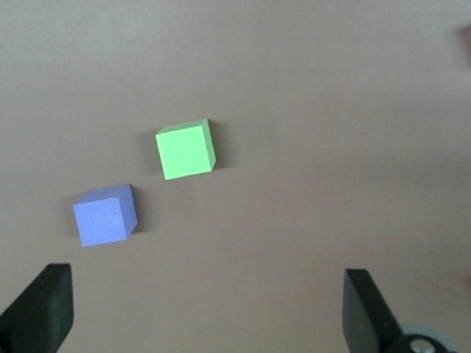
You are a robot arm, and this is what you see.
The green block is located 42 cm from the end effector's fingertips.
